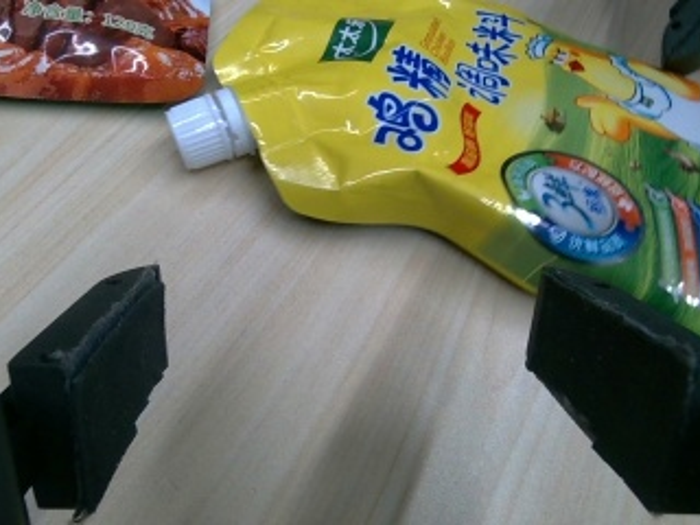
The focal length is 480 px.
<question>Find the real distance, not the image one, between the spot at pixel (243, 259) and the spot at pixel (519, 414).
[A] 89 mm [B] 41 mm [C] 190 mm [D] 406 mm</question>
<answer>A</answer>
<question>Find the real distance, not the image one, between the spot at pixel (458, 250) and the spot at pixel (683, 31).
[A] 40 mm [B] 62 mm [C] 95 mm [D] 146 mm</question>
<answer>D</answer>
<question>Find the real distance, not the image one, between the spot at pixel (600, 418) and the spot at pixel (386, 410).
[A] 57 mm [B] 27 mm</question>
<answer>A</answer>
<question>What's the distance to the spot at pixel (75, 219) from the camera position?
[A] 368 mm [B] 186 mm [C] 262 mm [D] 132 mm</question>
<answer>D</answer>
